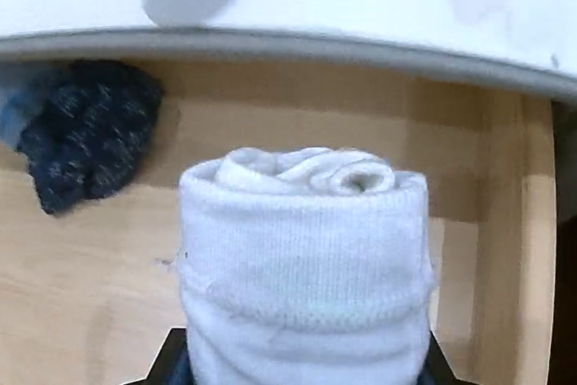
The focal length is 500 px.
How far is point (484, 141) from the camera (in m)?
0.261
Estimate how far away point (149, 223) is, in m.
0.276
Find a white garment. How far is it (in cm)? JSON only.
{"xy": [303, 265], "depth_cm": 9.1}
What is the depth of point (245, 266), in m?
0.093
